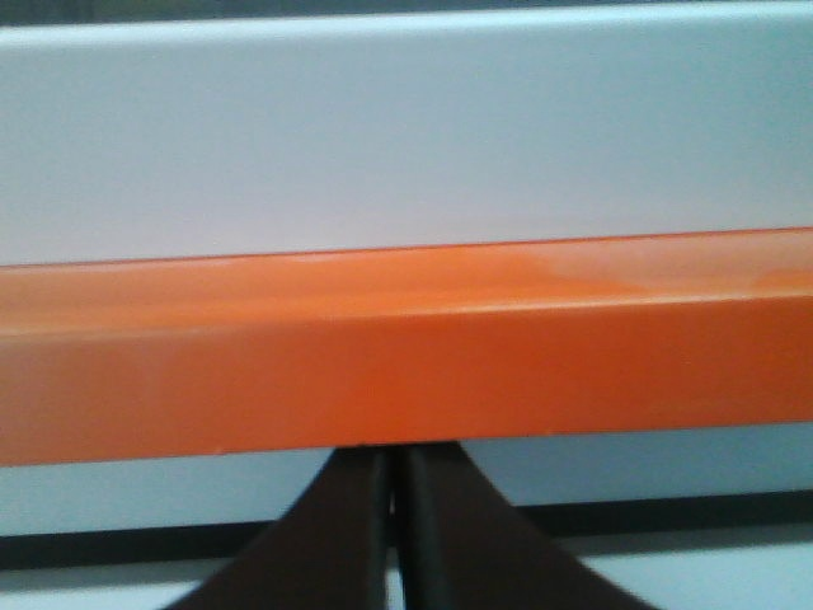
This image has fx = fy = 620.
Q1. What translation, sideways and vertical only, points the jaws at the orange bar? Answer in a sentence.
A1. In the wrist camera view, aligning the jaws with the orange bar takes a move of 3 cm to the left and 3 cm up.

Q2. Estimate the camera's range to the orange bar. Answer in a sentence.
A2. From the lens, the orange bar is about 9 cm away.

